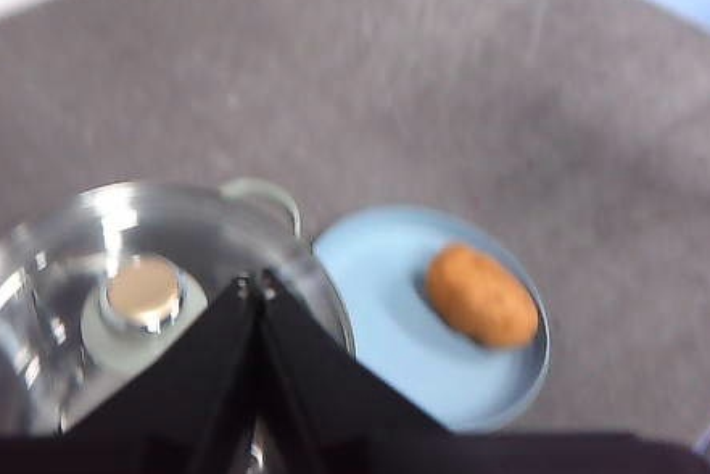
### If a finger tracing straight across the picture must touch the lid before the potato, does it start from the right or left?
left

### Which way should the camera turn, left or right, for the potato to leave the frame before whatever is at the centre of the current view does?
left

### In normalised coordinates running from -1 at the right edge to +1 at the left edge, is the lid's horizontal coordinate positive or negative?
positive

